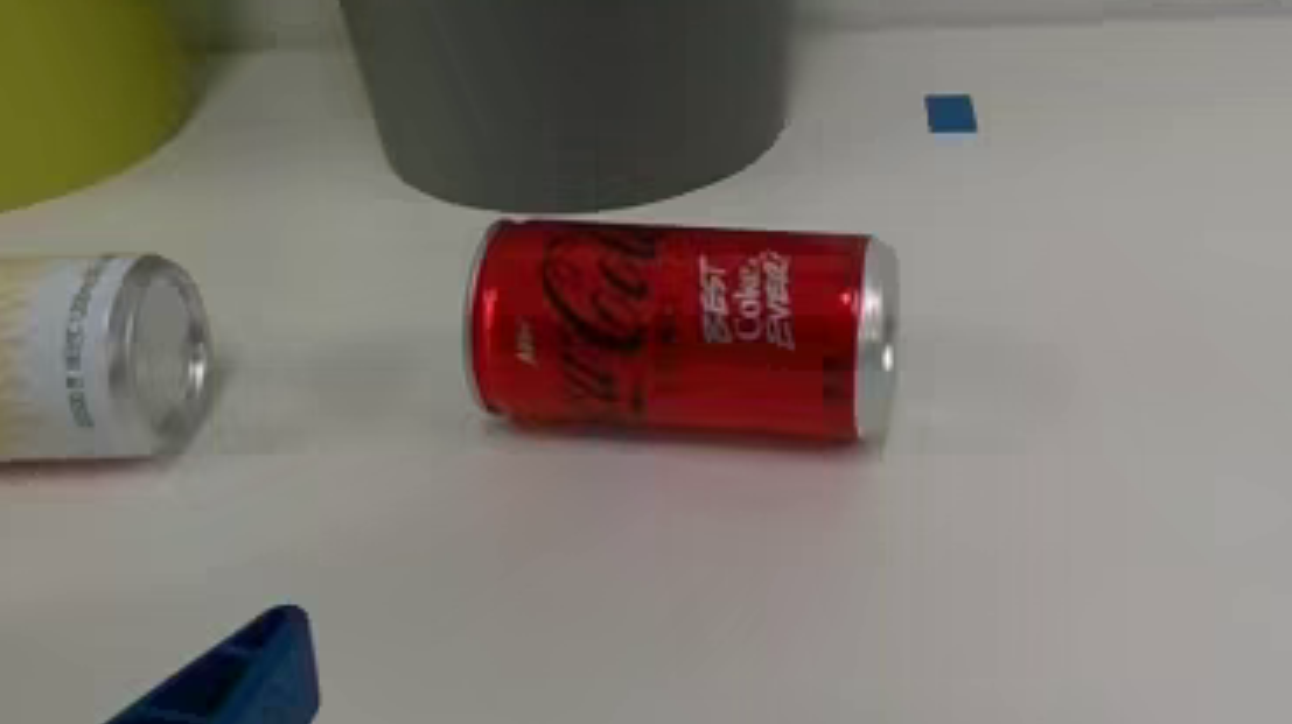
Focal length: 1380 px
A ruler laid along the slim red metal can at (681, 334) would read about 107 millimetres.
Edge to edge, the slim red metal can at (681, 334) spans 53 millimetres.
